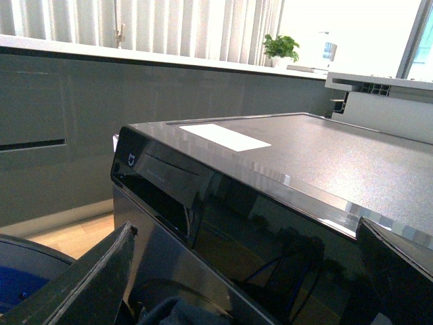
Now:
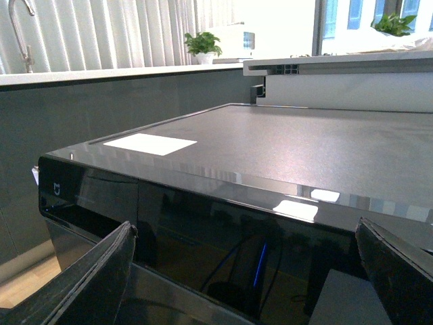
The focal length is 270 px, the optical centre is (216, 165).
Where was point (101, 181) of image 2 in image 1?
[176, 163]
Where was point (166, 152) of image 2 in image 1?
[241, 149]
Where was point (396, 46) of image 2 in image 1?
out of view
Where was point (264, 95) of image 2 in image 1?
[342, 111]
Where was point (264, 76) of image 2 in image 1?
[347, 92]
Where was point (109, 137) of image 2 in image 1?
[184, 122]
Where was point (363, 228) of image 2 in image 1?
on the gripper
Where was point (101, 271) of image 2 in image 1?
on the gripper
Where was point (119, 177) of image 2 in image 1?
[195, 162]
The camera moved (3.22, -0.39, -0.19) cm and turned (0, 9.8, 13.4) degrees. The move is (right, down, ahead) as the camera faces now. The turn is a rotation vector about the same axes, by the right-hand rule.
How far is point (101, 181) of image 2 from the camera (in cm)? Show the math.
In image 1: (176, 163)
Lens distortion: small
With the camera's turn undone = (176, 163) rotated by (0, -9.8, -13.4) degrees = (128, 178)
Disparity in x = 128 - 101 = 27 px
Pixels from centre = 128 - 216 = -88 px
Depth = (focal length × move right - pixels from centre × move ahead) / disparity = (270 × 3.22 - (-88) × (-0.19)) / 27 = (869.4 - 16.72) / 27 = 852.68 / 27 = 31.6 cm
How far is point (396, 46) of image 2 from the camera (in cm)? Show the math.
In image 1: out of view, so can't triangulate
Depth by eye ≈ 59.6 cm
